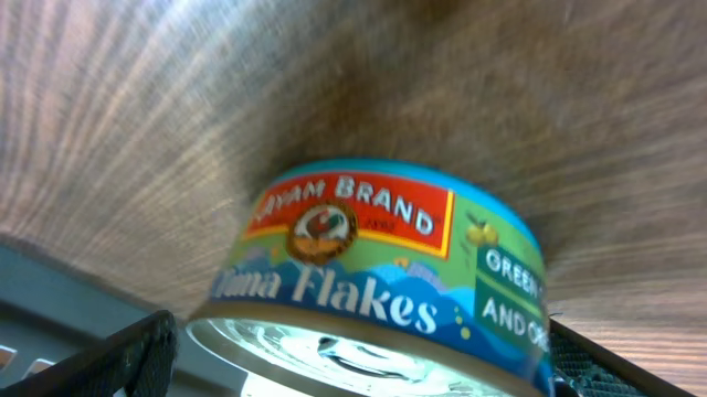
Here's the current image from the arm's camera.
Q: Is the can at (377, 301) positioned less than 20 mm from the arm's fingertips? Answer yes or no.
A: No.
